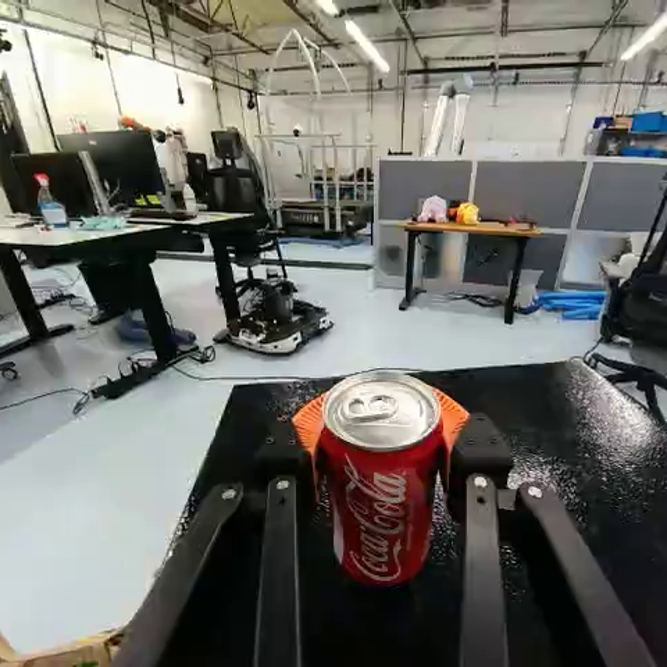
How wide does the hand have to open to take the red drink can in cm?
5.1
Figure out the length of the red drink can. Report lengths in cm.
11.9
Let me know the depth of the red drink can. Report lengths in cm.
15.3
